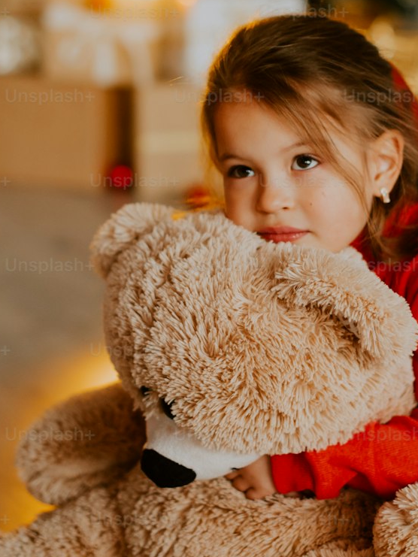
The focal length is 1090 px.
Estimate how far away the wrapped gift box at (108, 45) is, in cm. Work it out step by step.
Edges: (41, 38), (157, 55)
Real size ≈ 30.2 cm
Size in pixels = √((157 − 41)² + (55 − 38)²) = 117 px
Distance from the camera = focal length × real size / size in pixels = 1090 × 30.2 / 117 = 281.4 cm
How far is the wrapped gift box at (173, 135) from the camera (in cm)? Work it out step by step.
Edges: (165, 82), (171, 202)
Real size ≈ 31.0 cm
Size in pixels = √((171 − 165)² + (202 − 82)²) = 120 px
Distance from the camera = focal length × real size / size in pixels = 1090 × 31.0 / 120 = 281.6 cm
